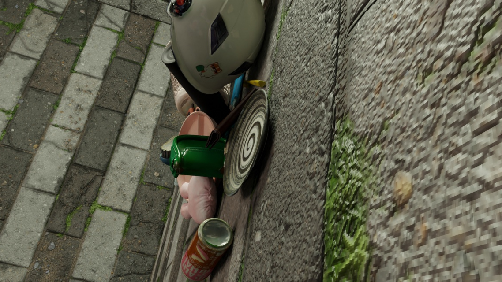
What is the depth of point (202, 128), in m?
0.98
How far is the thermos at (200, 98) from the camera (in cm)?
97.3
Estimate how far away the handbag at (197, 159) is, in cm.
82.9
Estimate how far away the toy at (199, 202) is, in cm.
91.3
